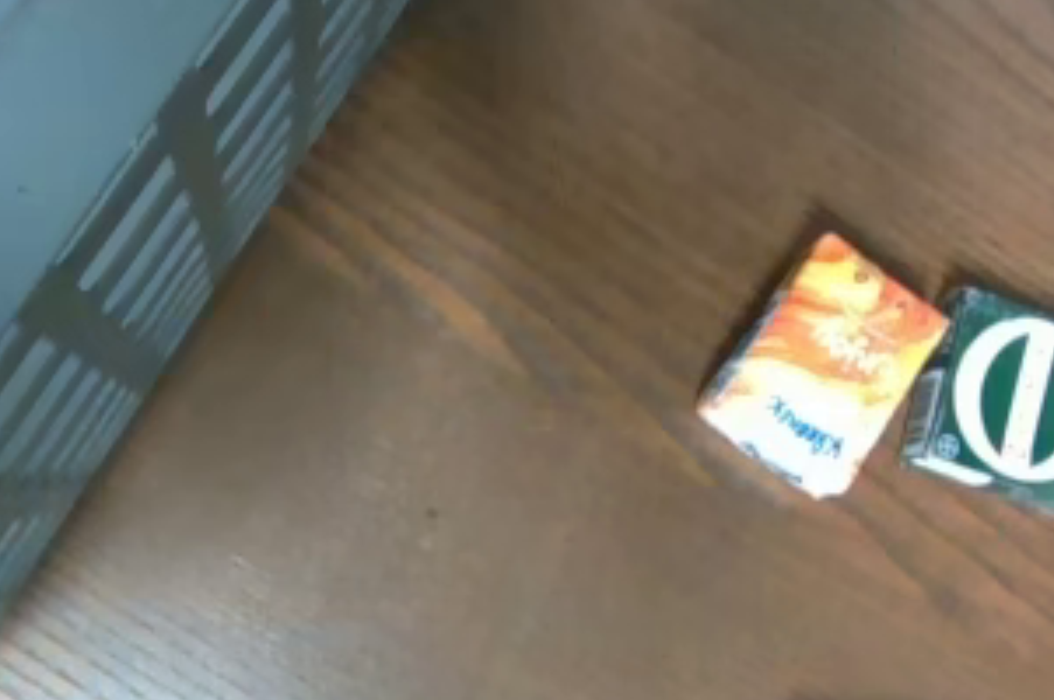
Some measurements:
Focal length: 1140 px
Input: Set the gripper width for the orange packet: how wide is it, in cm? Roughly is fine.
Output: 5 cm
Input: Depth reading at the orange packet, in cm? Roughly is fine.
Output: 37 cm
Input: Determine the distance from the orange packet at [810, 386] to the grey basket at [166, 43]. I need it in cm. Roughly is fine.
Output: 24 cm
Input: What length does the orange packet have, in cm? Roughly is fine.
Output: 7 cm
